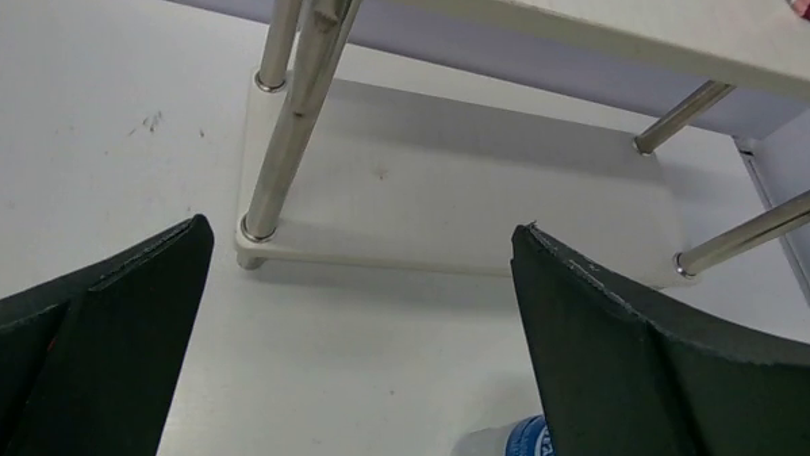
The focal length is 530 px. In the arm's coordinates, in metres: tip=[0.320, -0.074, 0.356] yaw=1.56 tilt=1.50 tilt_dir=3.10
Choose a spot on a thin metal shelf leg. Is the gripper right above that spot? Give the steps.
Thin metal shelf leg: pixel (330, 18)
Where the gripper would land: (227, 428)
Gap right in the picture ≈ -0.008 m (measured in the arm's xy plane; from this camera angle, the point appears right of the landing spot)
Gap up in the picture ≈ 0.124 m
Picture right, in the arm's axes = (cos(yaw), sin(yaw)) = (cos(1.56), sin(1.56)) = (0.011, 1.000)
Picture up, in the arm's axes = (-sin(yaw), cos(yaw)) = (-1.000, 0.011)
Move = gap right × picture right + gap up × picture up = -0.008 × (0.011, 1.000) + 0.124 × (-1.000, 0.011) = (-0.124, -0.007) m
New position = tip + move = (0.320, -0.074) + (-0.124, -0.007) = (0.196, -0.081) m
Distance to move = √((-0.124)² + (-0.007)²) = 0.124 m
Lined up (within 0.02 m)? 0.124 ≥ 0.02, so no
